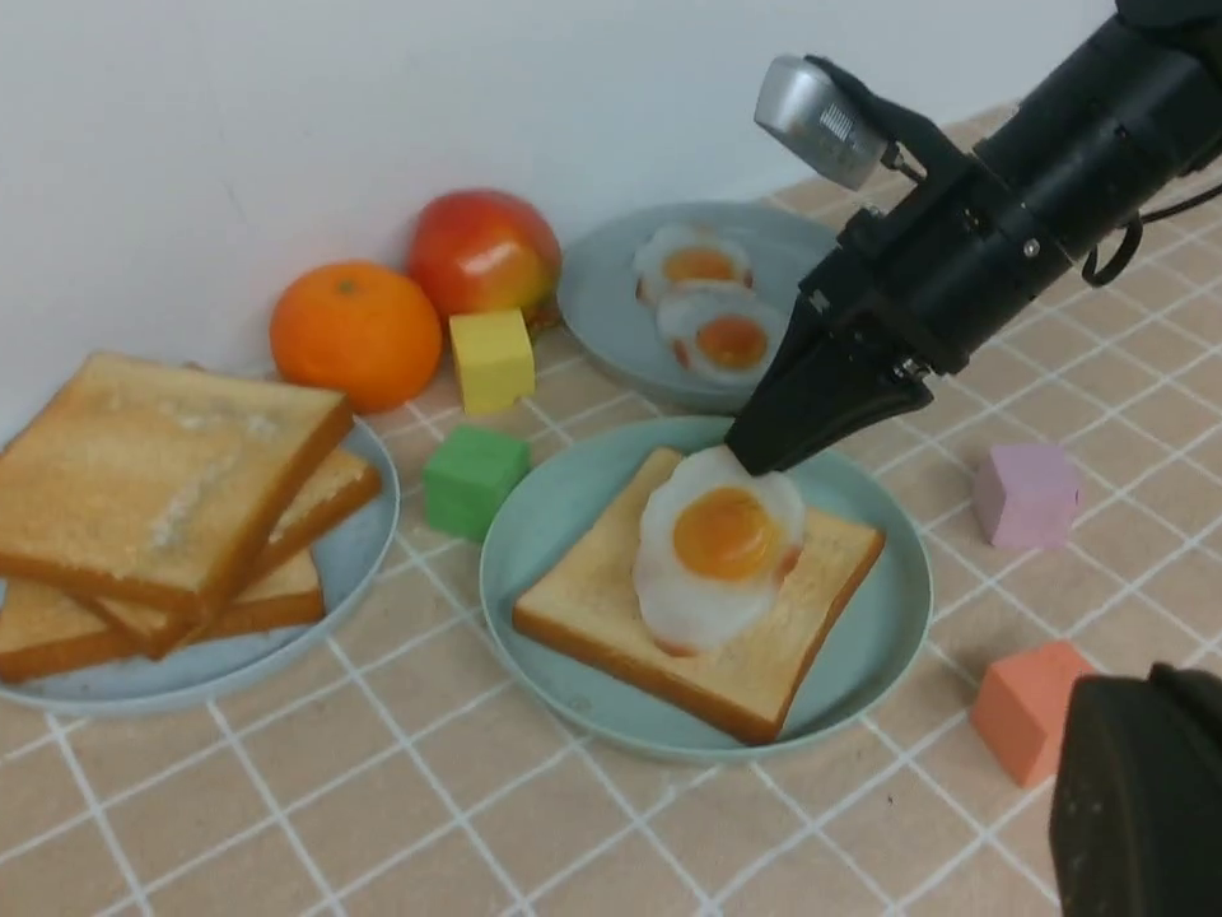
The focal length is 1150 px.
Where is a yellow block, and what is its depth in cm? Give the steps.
Location: (494, 358)
Opposite edges: (486, 313), (502, 409)
Size in pixels = √((502 − 486)² + (409 − 313)²) = 97 px
Actual size ≈ 4.9 cm
Distance from the camera = focal length × actual size ÷ size in pixels = 1150 × 4.9 ÷ 97 = 58.1 cm
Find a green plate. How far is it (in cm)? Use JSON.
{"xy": [573, 485], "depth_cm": 53.1}
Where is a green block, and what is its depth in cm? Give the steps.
Location: (476, 466)
Opposite edges: (436, 529), (499, 433)
Size in pixels = √((499 − 436)² + (529 − 433)²) = 115 px
Actual size ≈ 5.1 cm
Distance from the camera = focal length × actual size ÷ size in pixels = 1150 × 5.1 ÷ 115 = 51.0 cm
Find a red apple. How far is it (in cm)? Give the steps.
Location: (483, 263)
Opposite edges: (413, 244), (559, 269)
Size in pixels = √((559 − 413)² + (269 − 244)²) = 148 px
Actual size ≈ 7.6 cm
Distance from the camera = focal length × actual size ÷ size in pixels = 1150 × 7.6 ÷ 148 = 59.1 cm
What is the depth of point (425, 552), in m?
0.51
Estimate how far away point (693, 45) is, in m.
0.65
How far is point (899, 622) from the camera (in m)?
0.48
